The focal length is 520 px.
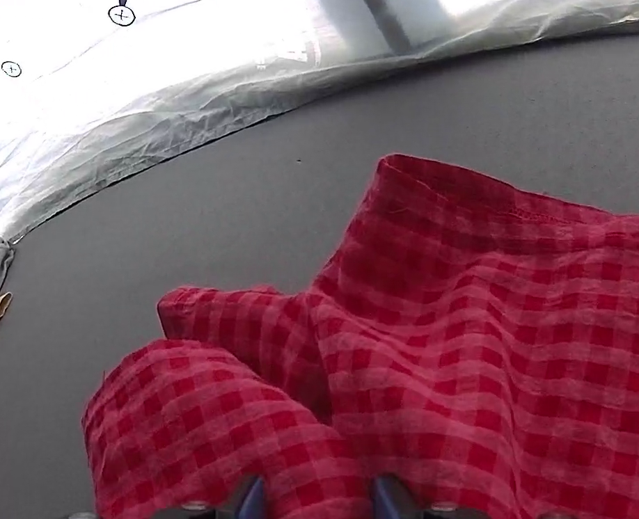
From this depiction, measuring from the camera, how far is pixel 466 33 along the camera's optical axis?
0.35 m

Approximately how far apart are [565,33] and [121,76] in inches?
16.65

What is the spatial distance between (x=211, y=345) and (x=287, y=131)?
264mm

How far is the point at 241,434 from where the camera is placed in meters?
0.15

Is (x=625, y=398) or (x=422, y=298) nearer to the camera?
(x=625, y=398)

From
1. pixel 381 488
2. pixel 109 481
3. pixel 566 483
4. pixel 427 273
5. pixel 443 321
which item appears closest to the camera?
pixel 381 488

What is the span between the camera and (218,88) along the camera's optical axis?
0.49 meters

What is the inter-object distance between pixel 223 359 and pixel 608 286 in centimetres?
15.2

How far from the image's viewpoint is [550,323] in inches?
7.33

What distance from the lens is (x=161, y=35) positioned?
0.45 metres

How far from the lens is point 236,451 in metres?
0.15

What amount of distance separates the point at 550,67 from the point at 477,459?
28.8 cm

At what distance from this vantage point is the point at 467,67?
0.35m

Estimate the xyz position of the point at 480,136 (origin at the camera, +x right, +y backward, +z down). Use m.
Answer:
(0.095, -0.297, -0.077)

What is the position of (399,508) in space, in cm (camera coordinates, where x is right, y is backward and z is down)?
(1.7, -9.7, 5.1)

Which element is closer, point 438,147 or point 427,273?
point 427,273

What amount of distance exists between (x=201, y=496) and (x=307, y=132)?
31.1cm

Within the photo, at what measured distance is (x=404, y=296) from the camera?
0.736ft

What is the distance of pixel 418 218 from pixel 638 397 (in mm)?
121

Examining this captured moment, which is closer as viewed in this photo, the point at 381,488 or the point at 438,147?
the point at 381,488

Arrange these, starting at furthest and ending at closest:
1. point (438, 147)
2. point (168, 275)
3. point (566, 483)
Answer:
point (168, 275), point (438, 147), point (566, 483)

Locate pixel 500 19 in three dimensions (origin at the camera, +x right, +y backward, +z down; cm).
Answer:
(13.0, -33.8, -18.2)

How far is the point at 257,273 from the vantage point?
0.32m
